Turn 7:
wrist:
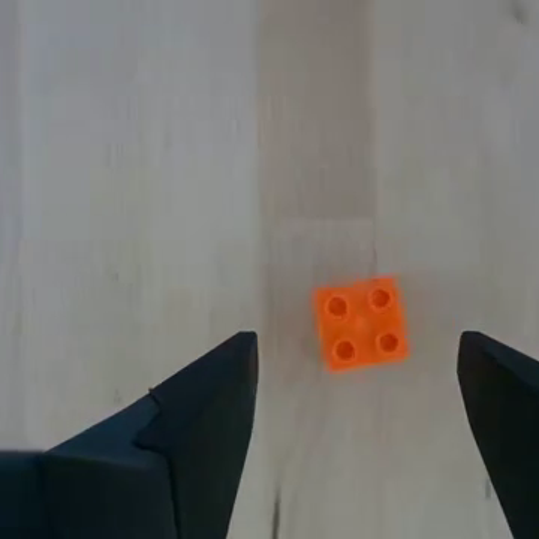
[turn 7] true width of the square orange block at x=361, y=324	3.3 centimetres
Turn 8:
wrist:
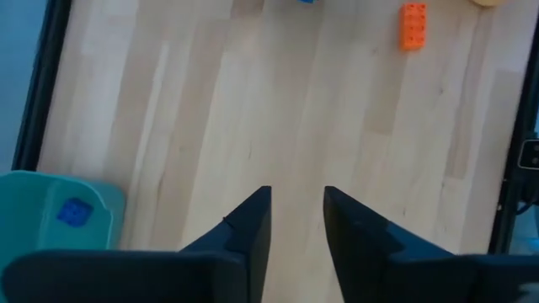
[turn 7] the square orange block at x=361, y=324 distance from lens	17.8 centimetres
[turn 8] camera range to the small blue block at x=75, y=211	38.7 centimetres
